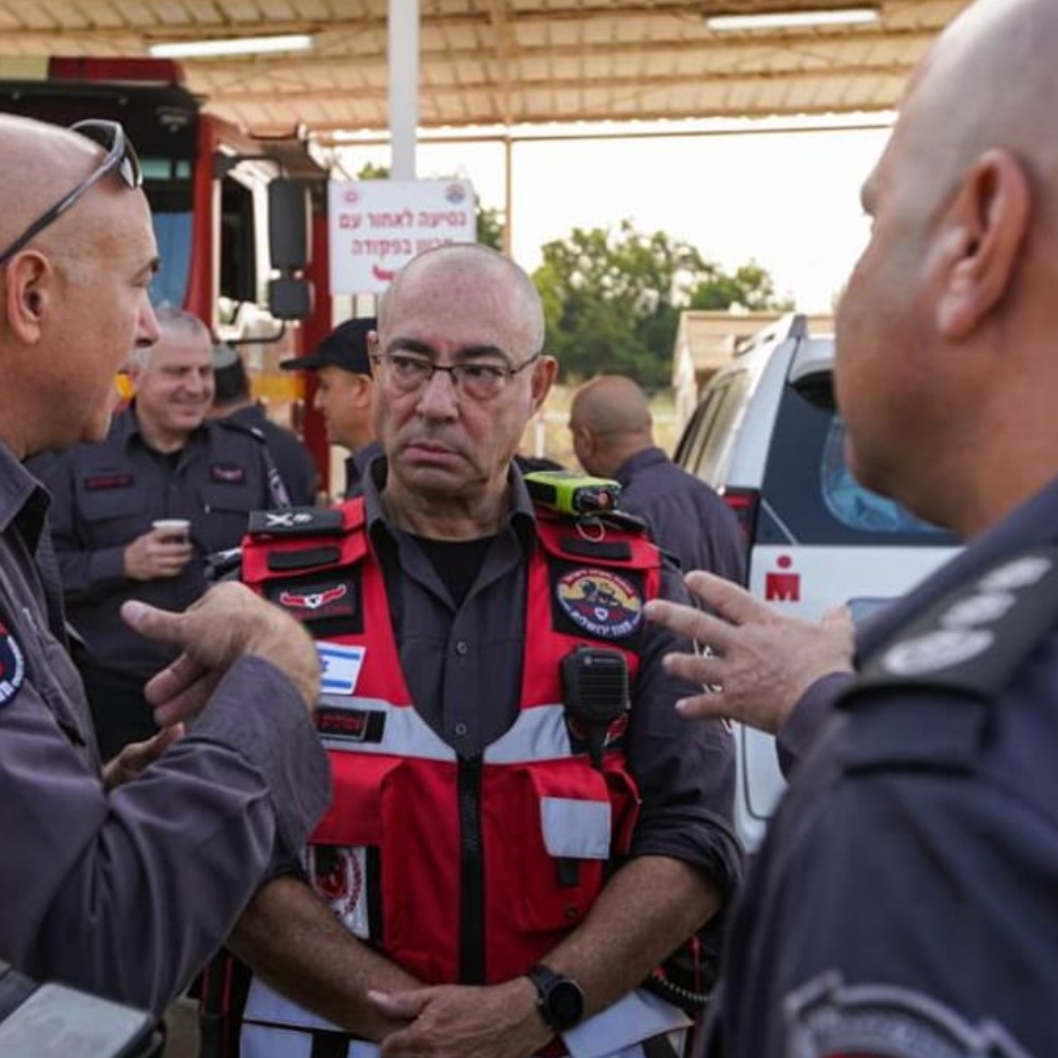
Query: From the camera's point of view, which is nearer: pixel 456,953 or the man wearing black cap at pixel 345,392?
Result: Pixel 456,953.
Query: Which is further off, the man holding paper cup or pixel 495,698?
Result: The man holding paper cup.
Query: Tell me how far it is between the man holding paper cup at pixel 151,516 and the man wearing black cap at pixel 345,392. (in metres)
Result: 0.53 m.
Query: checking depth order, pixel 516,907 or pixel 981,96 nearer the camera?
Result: Pixel 981,96.
